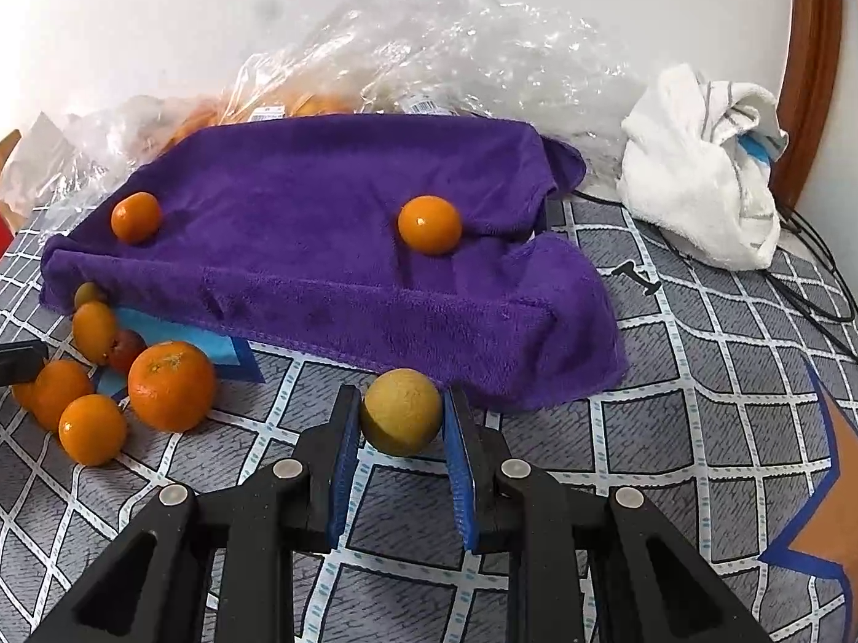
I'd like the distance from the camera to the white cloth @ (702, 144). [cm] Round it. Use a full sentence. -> The distance from the camera to the white cloth @ (702, 144) is 16 cm.
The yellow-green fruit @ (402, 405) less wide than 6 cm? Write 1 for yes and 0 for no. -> 1
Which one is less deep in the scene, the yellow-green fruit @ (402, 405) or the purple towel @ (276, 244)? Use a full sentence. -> Comparing the yellow-green fruit @ (402, 405) and the purple towel @ (276, 244), the smaller distance from the camera belongs to the yellow-green fruit.
